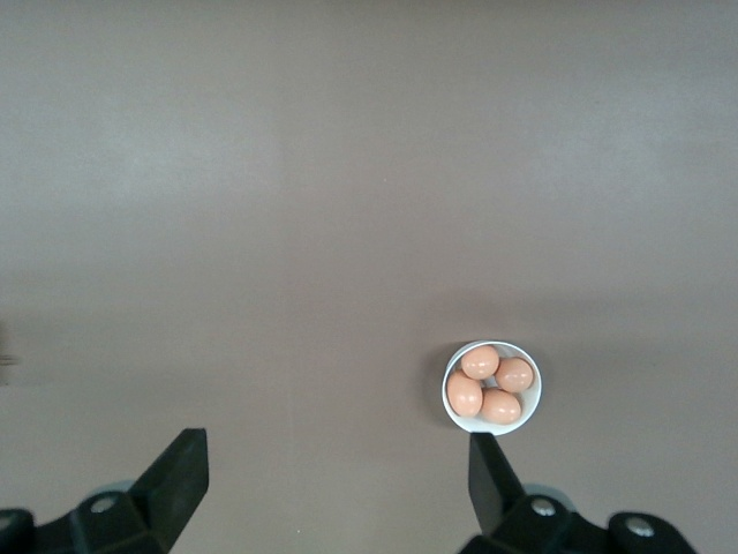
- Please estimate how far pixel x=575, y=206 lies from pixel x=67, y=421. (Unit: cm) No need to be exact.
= 70
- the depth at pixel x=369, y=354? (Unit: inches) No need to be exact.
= 22
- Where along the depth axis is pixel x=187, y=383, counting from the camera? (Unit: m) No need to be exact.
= 0.57
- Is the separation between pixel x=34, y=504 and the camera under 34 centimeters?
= no
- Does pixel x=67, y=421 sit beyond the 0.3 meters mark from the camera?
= yes
